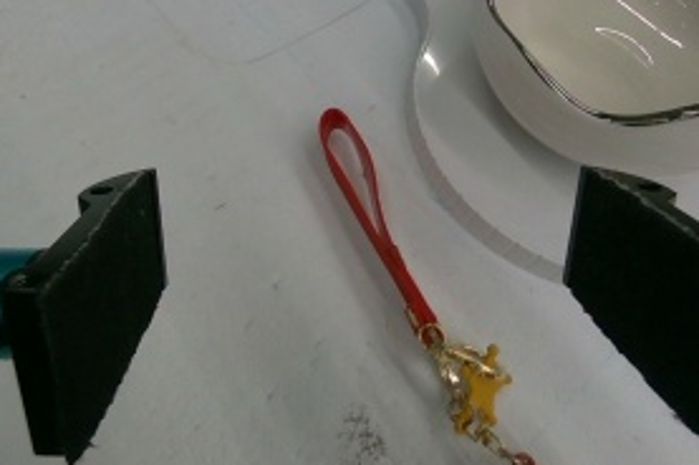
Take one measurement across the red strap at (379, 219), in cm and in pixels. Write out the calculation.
True size ≈ 10.7 cm
Endpoints: (325, 111), (438, 337)
Size in pixels = √((438 − 325)² + (337 − 111)²) = 253 px
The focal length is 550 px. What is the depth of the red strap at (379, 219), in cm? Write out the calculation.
Depth = focal length × true size / size in pixels = 550 × 10.7 / 253 = 23.3 cm
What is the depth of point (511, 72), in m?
0.208
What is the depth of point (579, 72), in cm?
26.7
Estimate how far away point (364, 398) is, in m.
0.202
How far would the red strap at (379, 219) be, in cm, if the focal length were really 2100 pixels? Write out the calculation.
Depth = focal length × true size / size in pixels = 2100 × 10.7 / 253 = 88.8 cm
